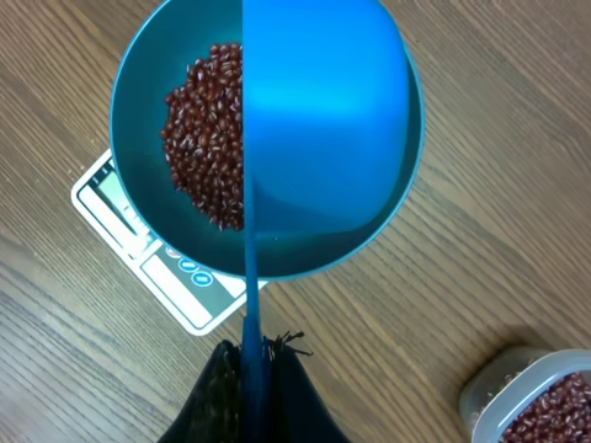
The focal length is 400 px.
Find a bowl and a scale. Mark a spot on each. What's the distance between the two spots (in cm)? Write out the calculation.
Bowl: pixel (188, 23), depth ≈ 23.1 cm
Scale: pixel (200, 294), depth ≈ 30.1 cm
Gap across the image ≈ 17.0 cm
Depth gap = 30.1 - 23.1 = 7.0 cm
Total distance = √(gap across the image² + depth gap²) = √(17.0² + 7.0²) = 18.4 cm
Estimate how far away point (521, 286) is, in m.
0.312
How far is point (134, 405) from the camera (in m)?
0.324
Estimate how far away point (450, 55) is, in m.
0.306
